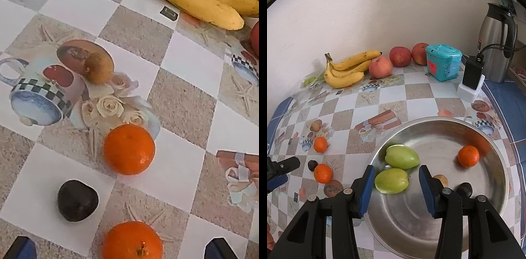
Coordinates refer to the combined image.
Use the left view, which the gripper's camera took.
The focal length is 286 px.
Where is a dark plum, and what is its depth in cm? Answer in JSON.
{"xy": [77, 200], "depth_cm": 18.2}
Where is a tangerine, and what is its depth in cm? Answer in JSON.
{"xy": [132, 250], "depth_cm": 16.7}
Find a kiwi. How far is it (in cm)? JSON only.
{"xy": [98, 67], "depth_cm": 21.8}
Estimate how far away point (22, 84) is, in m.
0.215
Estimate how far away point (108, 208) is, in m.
0.204
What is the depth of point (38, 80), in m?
0.220
